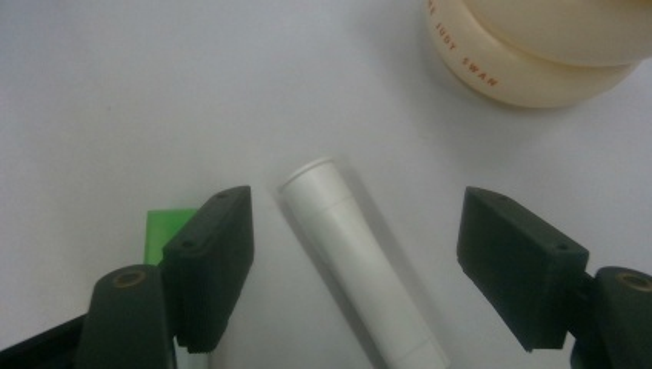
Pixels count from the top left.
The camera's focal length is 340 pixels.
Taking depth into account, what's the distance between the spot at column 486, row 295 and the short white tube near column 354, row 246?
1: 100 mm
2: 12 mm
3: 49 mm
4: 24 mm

3

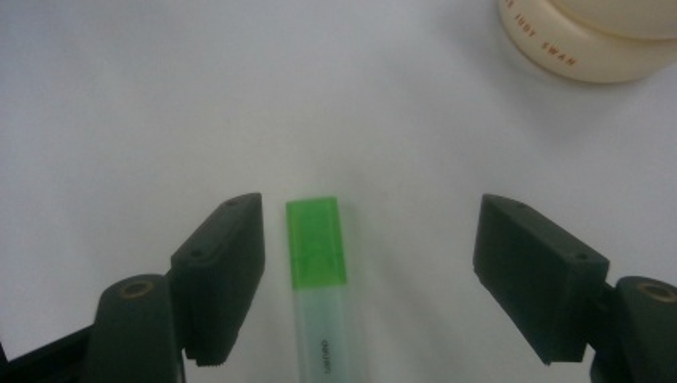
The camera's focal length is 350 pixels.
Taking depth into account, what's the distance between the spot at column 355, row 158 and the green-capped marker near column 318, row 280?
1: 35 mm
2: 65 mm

2

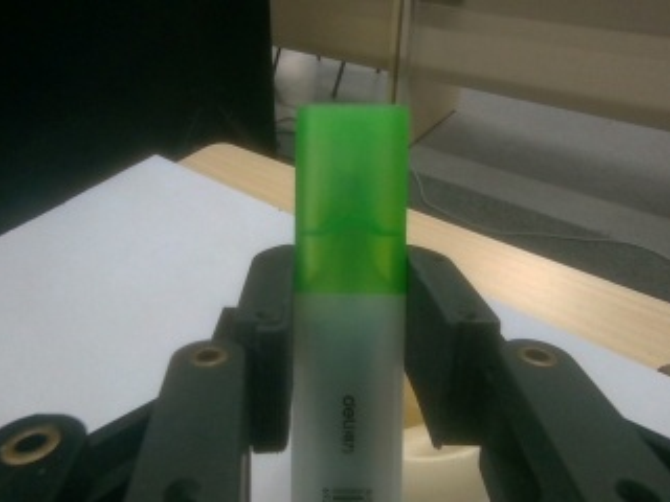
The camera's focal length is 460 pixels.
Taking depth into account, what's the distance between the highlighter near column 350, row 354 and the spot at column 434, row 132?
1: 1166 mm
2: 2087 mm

2

